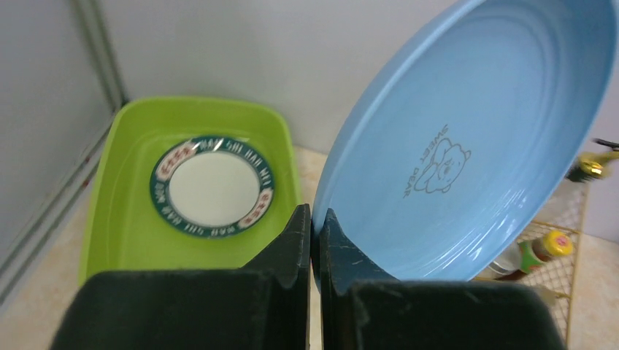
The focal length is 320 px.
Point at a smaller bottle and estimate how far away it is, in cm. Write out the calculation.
Position in the image: (553, 246)
Edge pixels: (526, 241), (539, 267)
Size in the image = sqrt((539 - 526)**2 + (267 - 241)**2) = 29 px
Actual size ~ 3.7 cm
Distance = focal length * actual size / size in the image = 320 * 3.7 / 29 = 40.8 cm
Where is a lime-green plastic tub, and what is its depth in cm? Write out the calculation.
Position in the image: (132, 242)
Edge pixels: (92, 192), (296, 173)
Size in the image = sqrt((296 - 92)**2 + (192 - 173)**2) = 205 px
Actual size ~ 29.2 cm
Distance = focal length * actual size / size in the image = 320 * 29.2 / 205 = 45.6 cm
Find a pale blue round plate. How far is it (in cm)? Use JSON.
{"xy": [463, 134], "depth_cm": 17.8}
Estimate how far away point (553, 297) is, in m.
0.431
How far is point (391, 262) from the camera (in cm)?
20.3
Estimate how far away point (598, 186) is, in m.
0.613
